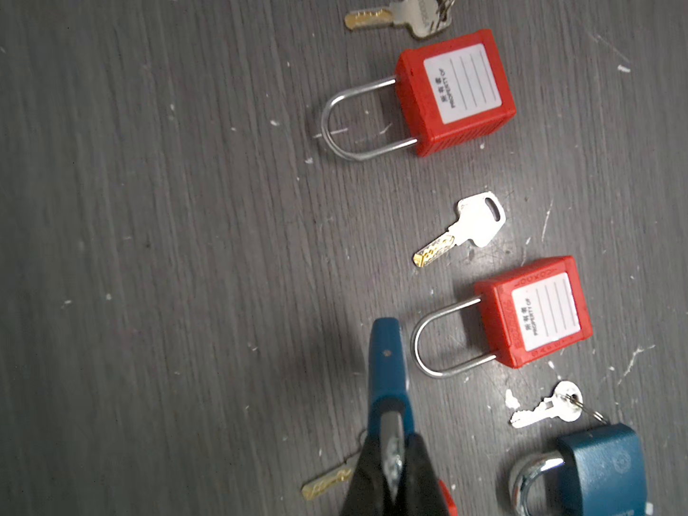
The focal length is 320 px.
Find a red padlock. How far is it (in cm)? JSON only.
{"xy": [533, 301], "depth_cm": 14.6}
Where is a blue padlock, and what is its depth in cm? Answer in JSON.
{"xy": [599, 455], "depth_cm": 15.8}
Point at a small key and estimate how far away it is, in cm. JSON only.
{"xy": [479, 210], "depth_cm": 16.2}
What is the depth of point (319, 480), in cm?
14.5
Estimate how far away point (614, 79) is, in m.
0.18
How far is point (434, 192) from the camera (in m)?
0.16
